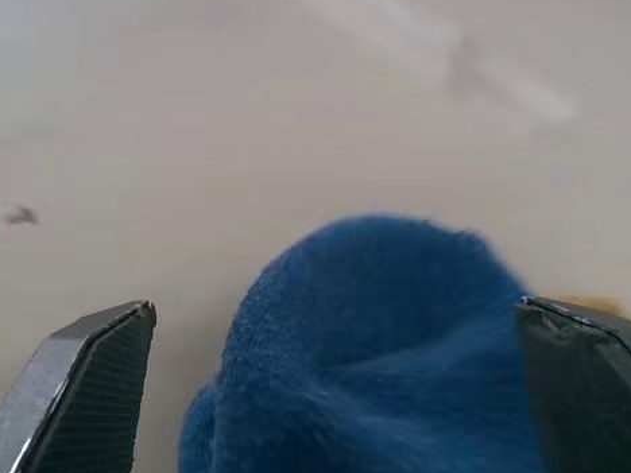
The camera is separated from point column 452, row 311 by 5.3 inches.
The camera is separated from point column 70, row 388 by 2.6 inches.
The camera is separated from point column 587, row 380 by 3.1 inches.
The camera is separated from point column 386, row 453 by 3.9 inches.
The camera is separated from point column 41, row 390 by 2.5 inches.
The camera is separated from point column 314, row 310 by 4.8 inches.
